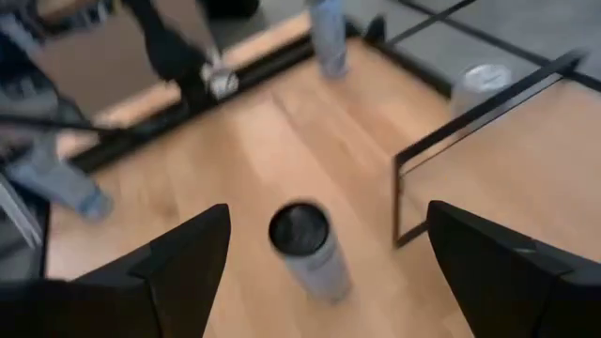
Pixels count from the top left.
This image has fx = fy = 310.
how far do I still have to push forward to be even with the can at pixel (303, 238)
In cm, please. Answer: 12.2
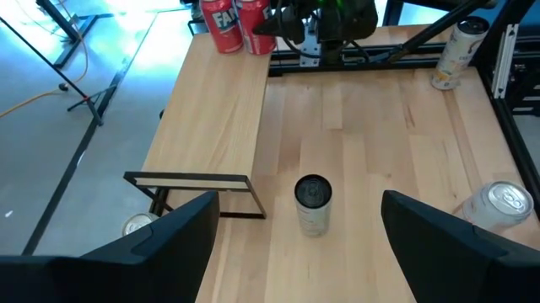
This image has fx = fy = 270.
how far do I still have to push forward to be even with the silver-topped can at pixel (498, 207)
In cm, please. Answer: 23.5
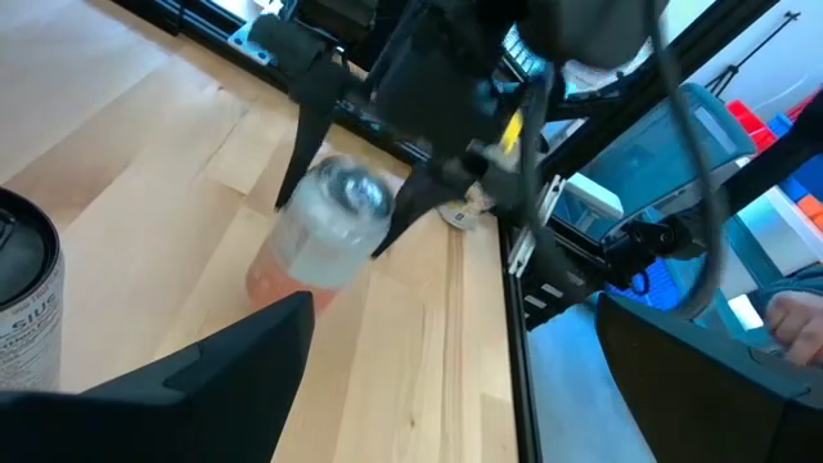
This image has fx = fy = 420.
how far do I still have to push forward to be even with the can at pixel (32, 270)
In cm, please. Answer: 2.7
